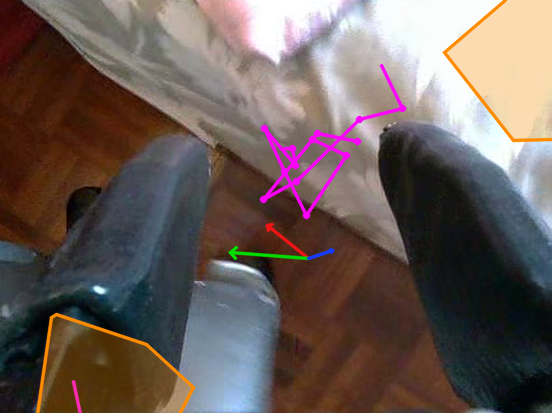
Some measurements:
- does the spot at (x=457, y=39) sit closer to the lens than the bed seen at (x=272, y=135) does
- Yes
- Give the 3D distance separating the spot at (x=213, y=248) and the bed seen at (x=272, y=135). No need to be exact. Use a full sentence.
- The straight-line distance between the spot at (x=213, y=248) and the bed seen at (x=272, y=135) is 37 cm.
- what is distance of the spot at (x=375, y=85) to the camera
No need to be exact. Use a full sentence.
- The range from the camera to the spot at (x=375, y=85) is 24 cm.
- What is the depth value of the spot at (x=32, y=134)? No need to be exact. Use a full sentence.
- Along the camera's viewing axis, the spot at (x=32, y=134) is 67 cm out.
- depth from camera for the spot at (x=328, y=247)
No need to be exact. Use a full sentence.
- The distance from the camera to the spot at (x=328, y=247) is 67 cm.
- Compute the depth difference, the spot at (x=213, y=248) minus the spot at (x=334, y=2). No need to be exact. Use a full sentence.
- The depth offset of the spot at (x=213, y=248) relative to the spot at (x=334, y=2) is 46 cm.
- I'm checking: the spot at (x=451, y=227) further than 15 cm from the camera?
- No
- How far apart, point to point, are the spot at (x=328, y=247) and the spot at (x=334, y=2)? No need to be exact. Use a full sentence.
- The vector from the spot at (x=328, y=247) to the spot at (x=334, y=2) has a length of 49 cm.
